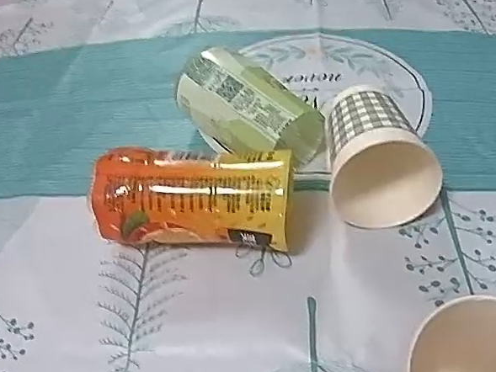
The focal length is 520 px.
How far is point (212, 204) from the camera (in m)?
0.30
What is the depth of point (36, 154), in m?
0.42
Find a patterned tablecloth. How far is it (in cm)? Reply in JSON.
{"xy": [204, 342], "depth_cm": 30.5}
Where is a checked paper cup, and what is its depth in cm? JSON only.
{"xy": [381, 161], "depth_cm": 31.6}
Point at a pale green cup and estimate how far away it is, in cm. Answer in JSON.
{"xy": [250, 106], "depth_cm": 35.2}
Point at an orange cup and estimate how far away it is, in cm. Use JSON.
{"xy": [195, 199], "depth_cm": 30.5}
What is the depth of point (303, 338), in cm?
30.2
